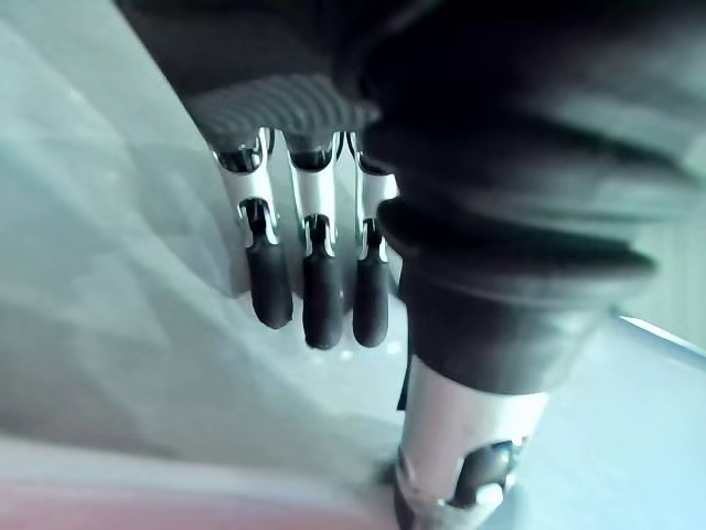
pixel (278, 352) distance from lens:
13.3 cm
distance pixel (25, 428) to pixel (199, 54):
13.5 cm
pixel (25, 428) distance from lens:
11.4 cm
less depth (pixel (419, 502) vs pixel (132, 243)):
pixel (419, 502)
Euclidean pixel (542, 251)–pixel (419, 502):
7.1 cm
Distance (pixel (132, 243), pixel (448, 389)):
12.5 cm
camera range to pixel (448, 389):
7.3 cm
